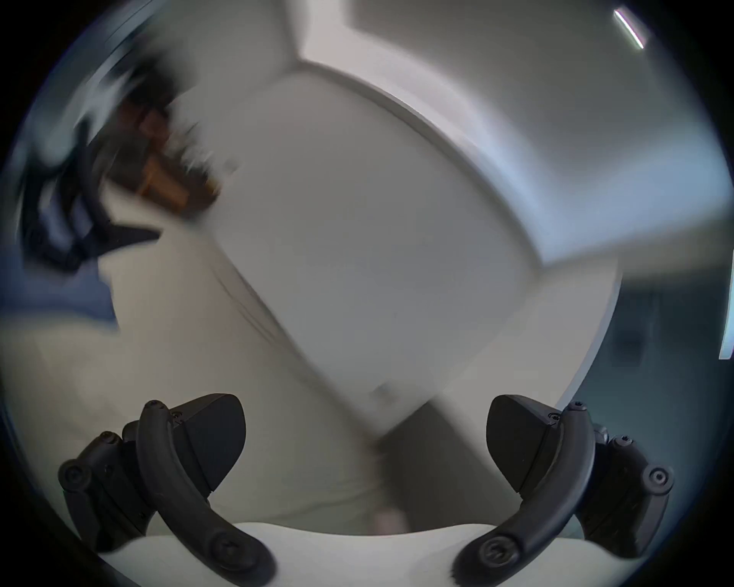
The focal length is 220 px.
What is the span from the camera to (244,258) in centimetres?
138.6

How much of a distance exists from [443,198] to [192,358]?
1769mm

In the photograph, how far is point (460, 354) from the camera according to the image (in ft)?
4.864

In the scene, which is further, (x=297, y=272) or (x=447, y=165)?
(x=447, y=165)

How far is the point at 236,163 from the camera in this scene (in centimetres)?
140.1

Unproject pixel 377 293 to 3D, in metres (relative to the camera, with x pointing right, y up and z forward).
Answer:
(0.072, 0.003, 1.450)

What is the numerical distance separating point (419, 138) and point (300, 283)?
1554 millimetres

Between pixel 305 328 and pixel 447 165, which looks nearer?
pixel 305 328

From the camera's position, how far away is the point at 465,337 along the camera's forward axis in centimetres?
149.0

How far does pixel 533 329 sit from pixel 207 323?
184.2 centimetres

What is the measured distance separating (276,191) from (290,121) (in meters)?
0.760

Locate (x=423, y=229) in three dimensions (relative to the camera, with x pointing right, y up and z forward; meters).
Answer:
(0.407, 0.468, 1.490)

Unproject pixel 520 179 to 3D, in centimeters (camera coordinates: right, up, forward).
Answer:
(138.3, 103.7, 145.9)

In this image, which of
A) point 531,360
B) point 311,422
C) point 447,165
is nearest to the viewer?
point 311,422

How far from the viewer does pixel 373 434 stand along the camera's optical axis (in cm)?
134.7

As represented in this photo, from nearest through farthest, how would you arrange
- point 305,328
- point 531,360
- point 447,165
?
point 531,360 → point 305,328 → point 447,165

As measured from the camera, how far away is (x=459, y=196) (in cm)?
152.1

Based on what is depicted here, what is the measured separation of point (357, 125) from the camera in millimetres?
1477

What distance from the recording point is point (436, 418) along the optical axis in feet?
3.841

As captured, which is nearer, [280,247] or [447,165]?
[280,247]

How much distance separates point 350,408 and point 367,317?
656mm

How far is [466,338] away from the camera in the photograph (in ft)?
4.892

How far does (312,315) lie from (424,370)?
87.3 cm
